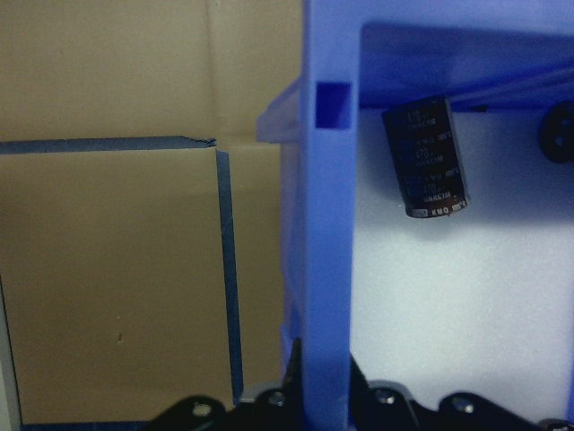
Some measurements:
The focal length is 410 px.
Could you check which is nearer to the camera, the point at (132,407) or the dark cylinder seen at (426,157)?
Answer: the dark cylinder seen at (426,157)
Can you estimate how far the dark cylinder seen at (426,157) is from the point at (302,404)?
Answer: 15.1 cm
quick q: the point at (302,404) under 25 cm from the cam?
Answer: yes
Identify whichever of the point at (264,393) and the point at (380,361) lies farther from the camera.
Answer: the point at (380,361)
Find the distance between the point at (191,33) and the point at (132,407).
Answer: 31.4 cm
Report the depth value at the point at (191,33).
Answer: 31.6 cm
